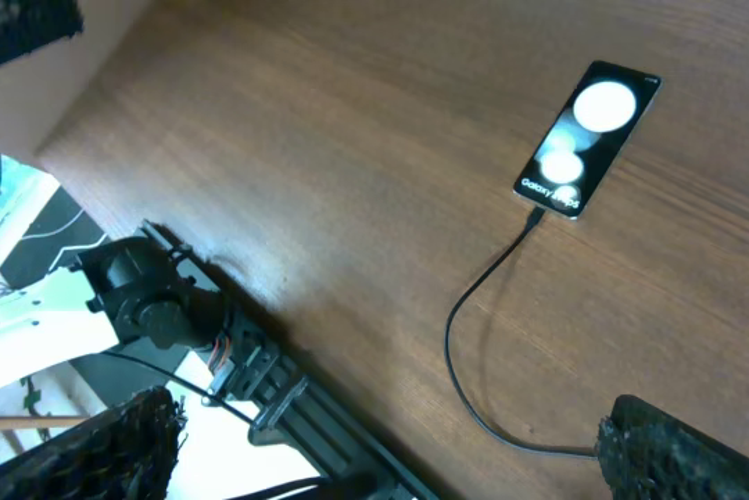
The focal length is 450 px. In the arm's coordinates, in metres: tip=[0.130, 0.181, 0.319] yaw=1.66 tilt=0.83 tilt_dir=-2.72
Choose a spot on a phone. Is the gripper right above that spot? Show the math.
Phone: pixel (610, 99)
Spot straight below the gripper: (524, 411)
Error right in the image: about 0.107 m
Error up in the image: about 0.291 m
Image right, in the arm's axes = (cos(yaw), sin(yaw)) = (cos(1.66), sin(1.66)) = (-0.089, 0.996)
Image up, in the arm's axes = (-sin(yaw), cos(yaw)) = (-0.996, -0.089)
Move = error right * image right + error up * image up = 0.107 * (-0.089, 0.996) + 0.291 * (-0.996, -0.089) = (-0.299, 0.081) m
Target = tip + move = (0.130, 0.181) + (-0.299, 0.081) = (-0.169, 0.262) m
Length of the move = sqrt((-0.299)^2 + 0.081^2) = 0.310 m
Lined up (within 0.02 m)? 0.310 >= 0.02, so no
